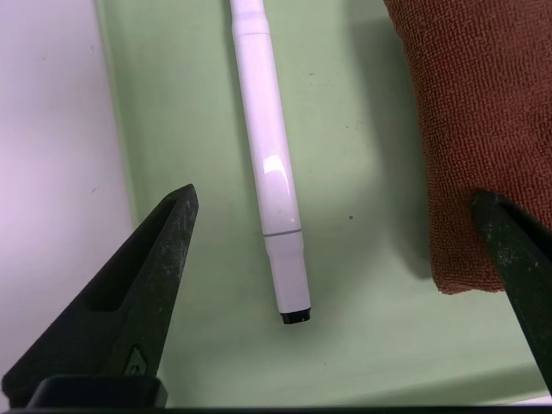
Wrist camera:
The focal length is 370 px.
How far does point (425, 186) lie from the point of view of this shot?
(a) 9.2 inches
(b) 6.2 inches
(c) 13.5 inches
b
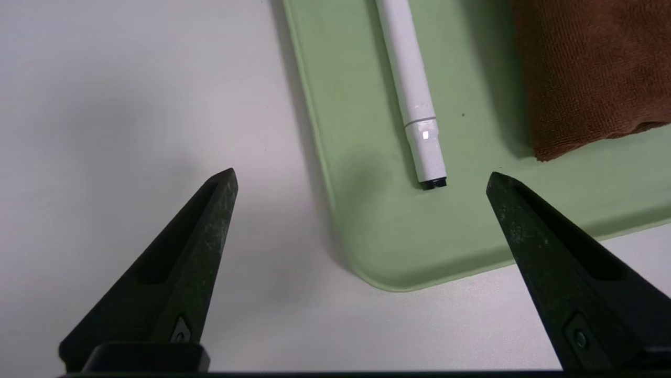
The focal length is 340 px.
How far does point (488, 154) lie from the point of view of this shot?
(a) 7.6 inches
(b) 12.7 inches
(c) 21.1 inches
a
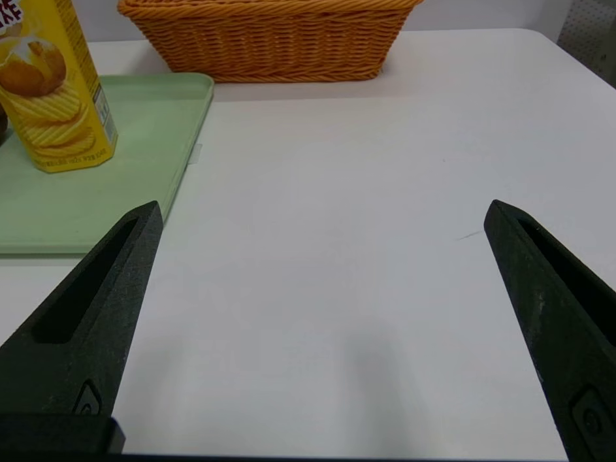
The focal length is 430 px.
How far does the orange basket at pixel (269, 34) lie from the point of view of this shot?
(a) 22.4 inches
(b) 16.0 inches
b
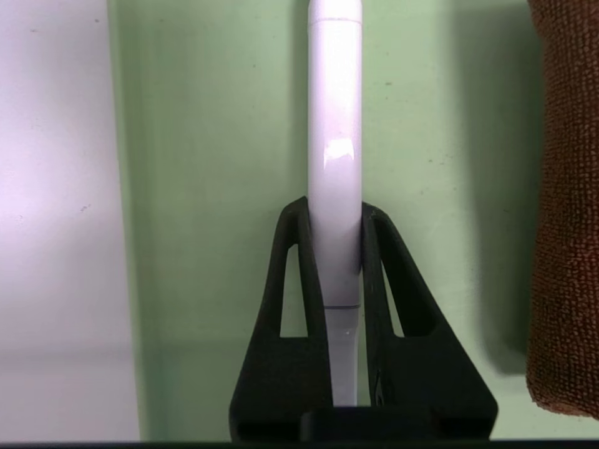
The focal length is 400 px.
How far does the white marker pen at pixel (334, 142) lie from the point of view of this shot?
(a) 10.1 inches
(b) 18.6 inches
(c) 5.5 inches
c
